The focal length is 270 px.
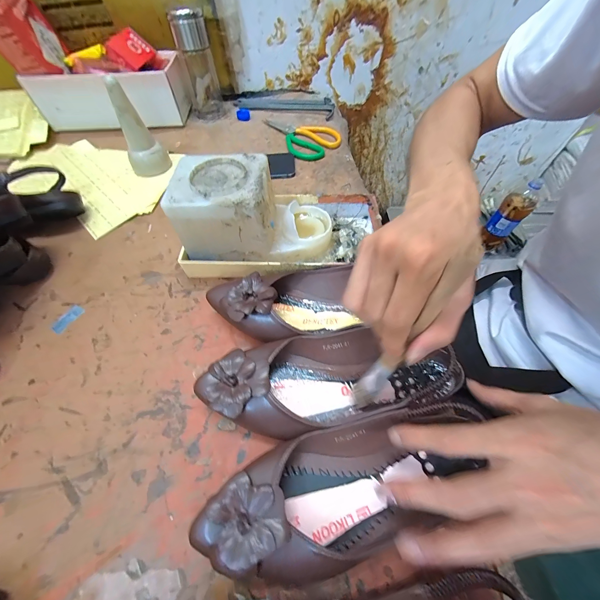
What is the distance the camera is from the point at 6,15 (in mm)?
413

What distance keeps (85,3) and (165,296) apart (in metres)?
0.59

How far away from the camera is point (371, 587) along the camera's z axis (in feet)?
0.70

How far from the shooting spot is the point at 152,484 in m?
0.26

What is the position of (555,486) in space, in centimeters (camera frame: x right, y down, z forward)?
(15.7, 11.5, 16.4)

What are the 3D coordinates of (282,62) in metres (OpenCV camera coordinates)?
(-0.041, -0.564, 0.632)

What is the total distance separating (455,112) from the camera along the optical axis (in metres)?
0.30

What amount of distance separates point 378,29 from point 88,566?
987 mm

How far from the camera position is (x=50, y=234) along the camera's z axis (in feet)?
1.42

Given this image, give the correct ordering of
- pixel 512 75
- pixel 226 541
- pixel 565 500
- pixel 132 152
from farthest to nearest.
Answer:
pixel 132 152 → pixel 512 75 → pixel 226 541 → pixel 565 500

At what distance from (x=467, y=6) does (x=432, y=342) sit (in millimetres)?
836

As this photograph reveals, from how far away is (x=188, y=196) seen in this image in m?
0.30

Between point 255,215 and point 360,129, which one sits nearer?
point 255,215

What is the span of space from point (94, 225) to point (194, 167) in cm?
24.8

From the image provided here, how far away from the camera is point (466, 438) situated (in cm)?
18.9

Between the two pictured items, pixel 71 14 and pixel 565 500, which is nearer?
pixel 565 500

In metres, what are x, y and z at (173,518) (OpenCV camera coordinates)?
(-0.115, 0.198, 0.242)

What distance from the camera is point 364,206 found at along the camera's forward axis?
1.388 feet

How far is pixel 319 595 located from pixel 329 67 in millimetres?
916

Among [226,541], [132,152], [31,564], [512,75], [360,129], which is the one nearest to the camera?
[226,541]

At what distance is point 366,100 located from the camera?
717mm

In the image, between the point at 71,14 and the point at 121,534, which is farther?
the point at 71,14

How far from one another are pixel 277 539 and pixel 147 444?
158 millimetres
